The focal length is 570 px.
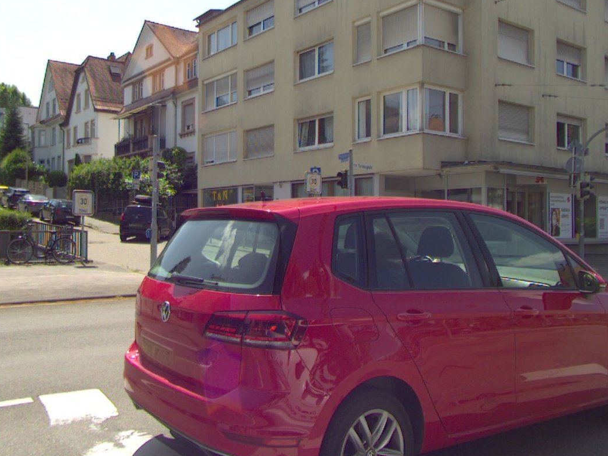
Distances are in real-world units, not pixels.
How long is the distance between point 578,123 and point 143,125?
94.9 feet

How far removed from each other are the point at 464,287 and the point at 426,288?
29 centimetres

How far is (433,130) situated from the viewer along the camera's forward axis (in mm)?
21319

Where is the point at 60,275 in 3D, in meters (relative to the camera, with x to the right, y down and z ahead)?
(-5.10, 0.96, 11.39)

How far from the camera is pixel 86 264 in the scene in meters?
14.4

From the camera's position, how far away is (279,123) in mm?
26619

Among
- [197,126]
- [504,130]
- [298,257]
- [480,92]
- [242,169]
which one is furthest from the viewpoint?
[197,126]

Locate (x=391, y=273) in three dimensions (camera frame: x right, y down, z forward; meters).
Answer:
(0.50, 0.25, 3.51)

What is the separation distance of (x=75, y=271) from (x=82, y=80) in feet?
153

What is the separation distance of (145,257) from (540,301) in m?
2.54

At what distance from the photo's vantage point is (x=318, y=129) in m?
25.3

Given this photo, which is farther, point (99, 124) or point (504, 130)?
point (99, 124)

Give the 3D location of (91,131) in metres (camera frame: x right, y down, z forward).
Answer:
(-20.10, -8.76, 51.60)

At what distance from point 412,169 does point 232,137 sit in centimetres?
1072

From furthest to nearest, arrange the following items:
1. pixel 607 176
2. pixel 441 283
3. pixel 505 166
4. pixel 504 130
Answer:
1. pixel 607 176
2. pixel 504 130
3. pixel 505 166
4. pixel 441 283

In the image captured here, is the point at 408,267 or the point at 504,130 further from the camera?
the point at 504,130

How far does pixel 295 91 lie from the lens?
84.3 feet

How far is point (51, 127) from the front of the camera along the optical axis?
61.3m

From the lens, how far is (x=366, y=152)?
22591mm

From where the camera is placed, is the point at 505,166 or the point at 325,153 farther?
the point at 325,153

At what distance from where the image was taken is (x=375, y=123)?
2237 cm

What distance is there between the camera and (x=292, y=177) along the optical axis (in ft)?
85.7

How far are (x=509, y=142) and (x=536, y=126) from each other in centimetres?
213
